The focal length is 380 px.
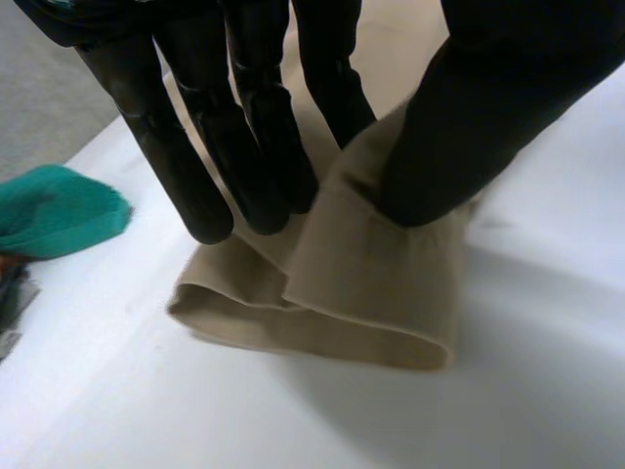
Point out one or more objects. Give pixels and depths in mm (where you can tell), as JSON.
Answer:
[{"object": "tan cloth", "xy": [361, 294]}, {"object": "green cloth", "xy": [54, 210], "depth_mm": 319}]

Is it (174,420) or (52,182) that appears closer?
(174,420)

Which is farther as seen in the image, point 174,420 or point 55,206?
point 55,206

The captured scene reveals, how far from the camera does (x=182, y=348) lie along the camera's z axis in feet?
0.59

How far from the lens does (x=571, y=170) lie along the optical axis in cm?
16.1

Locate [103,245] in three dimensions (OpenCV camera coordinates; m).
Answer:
(-0.163, 0.006, 0.295)

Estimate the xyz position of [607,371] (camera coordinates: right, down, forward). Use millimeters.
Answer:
(89, 40, 115)

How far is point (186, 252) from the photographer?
0.23 m

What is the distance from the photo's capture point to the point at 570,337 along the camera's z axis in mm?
122

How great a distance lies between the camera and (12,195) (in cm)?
32.6

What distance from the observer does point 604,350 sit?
0.390 ft

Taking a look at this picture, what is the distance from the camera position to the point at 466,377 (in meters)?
0.12

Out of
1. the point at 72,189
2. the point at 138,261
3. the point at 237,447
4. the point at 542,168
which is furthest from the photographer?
the point at 72,189

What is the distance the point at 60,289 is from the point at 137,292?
0.10 metres

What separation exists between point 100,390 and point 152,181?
19.8cm

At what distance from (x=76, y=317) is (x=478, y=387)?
0.24 metres

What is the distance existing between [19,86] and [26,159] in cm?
10.6

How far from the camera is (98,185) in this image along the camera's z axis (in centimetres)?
31.6
